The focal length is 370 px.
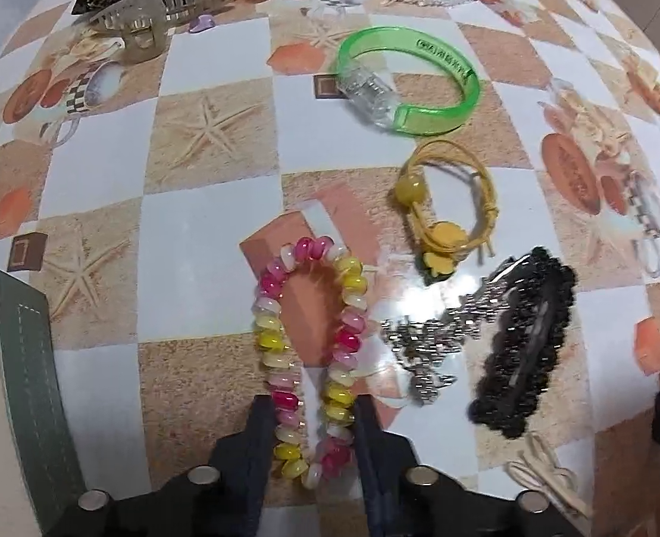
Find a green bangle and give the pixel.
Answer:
(406, 77)

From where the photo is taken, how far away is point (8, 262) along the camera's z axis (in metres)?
0.133

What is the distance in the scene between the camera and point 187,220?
0.478 feet

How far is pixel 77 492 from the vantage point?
0.098 meters

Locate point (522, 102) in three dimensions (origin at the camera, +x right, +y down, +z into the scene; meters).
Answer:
(0.116, -0.103, 0.185)

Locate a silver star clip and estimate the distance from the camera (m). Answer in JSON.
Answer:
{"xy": [429, 340], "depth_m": 0.135}

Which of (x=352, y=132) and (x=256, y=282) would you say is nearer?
(x=256, y=282)

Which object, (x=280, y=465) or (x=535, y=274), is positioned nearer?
(x=280, y=465)

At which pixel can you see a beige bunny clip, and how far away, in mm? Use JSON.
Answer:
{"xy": [549, 477], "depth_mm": 118}

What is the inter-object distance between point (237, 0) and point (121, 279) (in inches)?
8.25

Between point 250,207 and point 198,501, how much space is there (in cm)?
11.4

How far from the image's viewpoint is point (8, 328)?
0.306 ft

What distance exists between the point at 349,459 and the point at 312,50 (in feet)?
0.671

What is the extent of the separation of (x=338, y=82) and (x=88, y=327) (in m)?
0.165

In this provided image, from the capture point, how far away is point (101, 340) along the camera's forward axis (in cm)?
12.7

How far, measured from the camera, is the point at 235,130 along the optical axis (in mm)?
162

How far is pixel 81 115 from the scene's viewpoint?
0.165m

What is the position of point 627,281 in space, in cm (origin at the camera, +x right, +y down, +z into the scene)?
(16.1, 0.1, 15.1)

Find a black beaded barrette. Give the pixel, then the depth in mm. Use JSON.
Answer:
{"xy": [525, 357], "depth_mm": 129}

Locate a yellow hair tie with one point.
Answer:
(447, 214)

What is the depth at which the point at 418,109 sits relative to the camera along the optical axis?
154mm

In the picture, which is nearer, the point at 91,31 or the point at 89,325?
the point at 89,325

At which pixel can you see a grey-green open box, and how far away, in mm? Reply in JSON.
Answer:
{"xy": [25, 381], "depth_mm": 94}
